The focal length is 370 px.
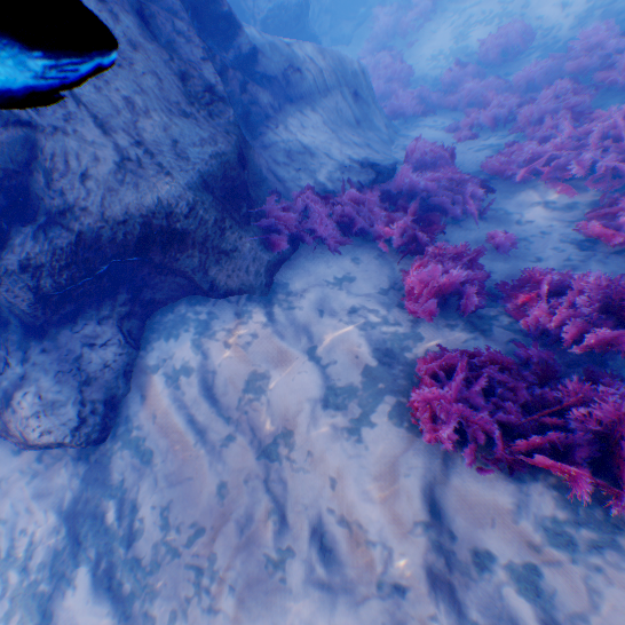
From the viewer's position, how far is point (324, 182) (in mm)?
6561

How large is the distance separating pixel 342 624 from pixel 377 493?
3.23 feet

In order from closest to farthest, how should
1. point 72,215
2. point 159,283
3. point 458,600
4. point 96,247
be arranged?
point 458,600 < point 72,215 < point 96,247 < point 159,283

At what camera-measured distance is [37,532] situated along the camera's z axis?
174 inches

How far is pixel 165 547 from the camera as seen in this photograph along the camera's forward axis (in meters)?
3.79

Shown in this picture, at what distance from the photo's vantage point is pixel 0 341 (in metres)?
4.82

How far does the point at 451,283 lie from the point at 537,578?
2774 mm

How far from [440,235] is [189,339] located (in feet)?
13.8

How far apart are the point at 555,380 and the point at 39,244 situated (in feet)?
18.6

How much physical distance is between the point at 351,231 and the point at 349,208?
372 mm

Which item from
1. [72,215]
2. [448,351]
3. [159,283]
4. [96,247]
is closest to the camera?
[448,351]

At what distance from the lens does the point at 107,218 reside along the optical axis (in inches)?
163

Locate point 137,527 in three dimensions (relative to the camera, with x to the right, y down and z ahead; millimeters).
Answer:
(-1949, 2391, 4029)

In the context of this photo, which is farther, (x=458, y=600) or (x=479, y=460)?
(x=479, y=460)

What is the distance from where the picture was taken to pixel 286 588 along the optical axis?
3.17 m

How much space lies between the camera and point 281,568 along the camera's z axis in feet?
10.8

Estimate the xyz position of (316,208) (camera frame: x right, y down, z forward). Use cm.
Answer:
(6, -159, 562)

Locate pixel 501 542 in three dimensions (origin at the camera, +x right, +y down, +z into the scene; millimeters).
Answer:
(1443, 1753, 2853)

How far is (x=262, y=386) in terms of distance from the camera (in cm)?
446

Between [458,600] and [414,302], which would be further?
[414,302]

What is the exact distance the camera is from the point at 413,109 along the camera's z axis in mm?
10202

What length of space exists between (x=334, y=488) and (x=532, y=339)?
259 centimetres

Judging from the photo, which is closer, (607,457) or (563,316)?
(607,457)
